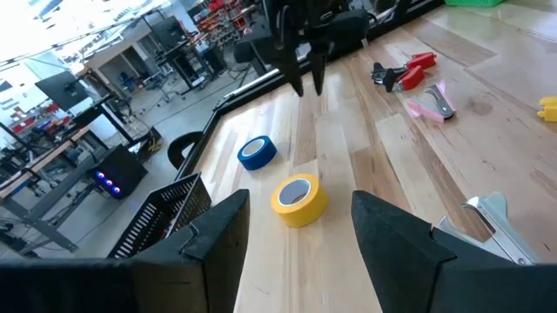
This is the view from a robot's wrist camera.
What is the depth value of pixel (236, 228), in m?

I'd estimate 0.078 meters.

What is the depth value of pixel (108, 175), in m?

I'd estimate 3.242 meters.

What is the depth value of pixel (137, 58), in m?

I'd estimate 4.568 meters.

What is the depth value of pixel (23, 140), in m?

I'd estimate 2.982 meters.

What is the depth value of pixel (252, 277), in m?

I'd estimate 0.289 meters.

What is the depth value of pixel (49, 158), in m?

I'd estimate 2.807 meters.

